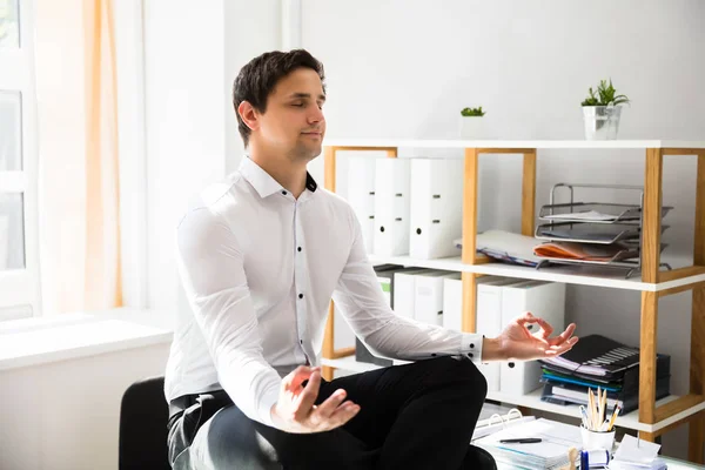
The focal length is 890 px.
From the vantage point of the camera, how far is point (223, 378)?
1611 mm

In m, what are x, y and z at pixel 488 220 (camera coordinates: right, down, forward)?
(0.43, -0.05, 2.82)

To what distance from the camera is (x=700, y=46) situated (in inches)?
93.8

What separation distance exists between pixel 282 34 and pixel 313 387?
2.11 m

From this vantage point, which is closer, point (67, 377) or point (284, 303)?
point (284, 303)

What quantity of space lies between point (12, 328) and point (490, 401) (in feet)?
5.03

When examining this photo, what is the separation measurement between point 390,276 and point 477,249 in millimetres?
322

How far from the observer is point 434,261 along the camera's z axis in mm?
2582

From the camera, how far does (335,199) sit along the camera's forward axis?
202 centimetres

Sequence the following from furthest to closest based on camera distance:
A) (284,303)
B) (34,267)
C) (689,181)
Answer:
1. (34,267)
2. (689,181)
3. (284,303)

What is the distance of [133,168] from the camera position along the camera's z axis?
3.22m

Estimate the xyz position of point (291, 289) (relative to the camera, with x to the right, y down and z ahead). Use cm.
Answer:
(-13, 11, 188)

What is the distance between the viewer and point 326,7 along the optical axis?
315cm

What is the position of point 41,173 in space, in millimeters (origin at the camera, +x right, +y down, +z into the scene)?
(-1055, -209, 3025)

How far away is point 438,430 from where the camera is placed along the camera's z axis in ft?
5.19

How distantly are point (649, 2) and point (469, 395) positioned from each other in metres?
1.37

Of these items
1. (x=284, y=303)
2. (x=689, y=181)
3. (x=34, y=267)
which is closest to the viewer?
(x=284, y=303)

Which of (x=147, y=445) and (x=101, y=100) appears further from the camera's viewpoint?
(x=101, y=100)

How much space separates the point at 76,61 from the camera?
10.1ft

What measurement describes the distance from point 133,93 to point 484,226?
1.34 metres

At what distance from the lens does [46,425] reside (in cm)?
260

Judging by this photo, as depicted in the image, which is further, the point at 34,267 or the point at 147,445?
the point at 34,267

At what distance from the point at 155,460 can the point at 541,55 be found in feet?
5.20
